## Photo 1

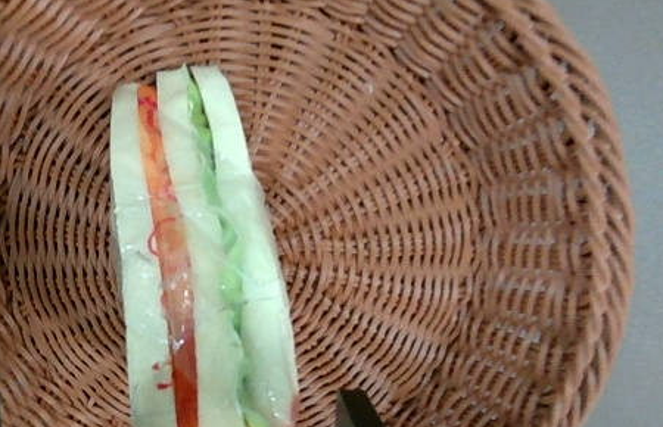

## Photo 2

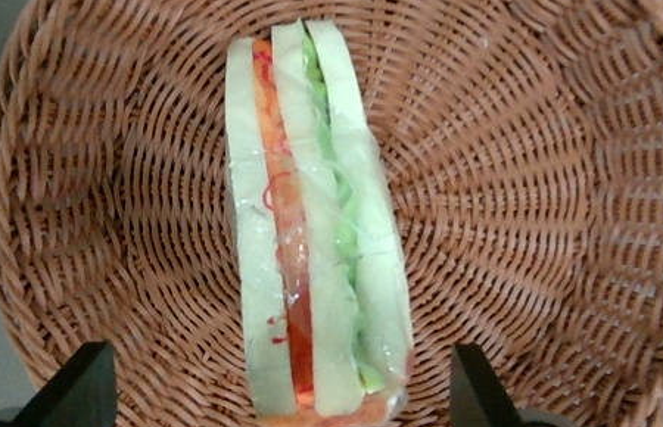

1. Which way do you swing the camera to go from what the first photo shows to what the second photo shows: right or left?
Left
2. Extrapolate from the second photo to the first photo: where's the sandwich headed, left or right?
Left
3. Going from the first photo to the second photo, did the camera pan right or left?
Left
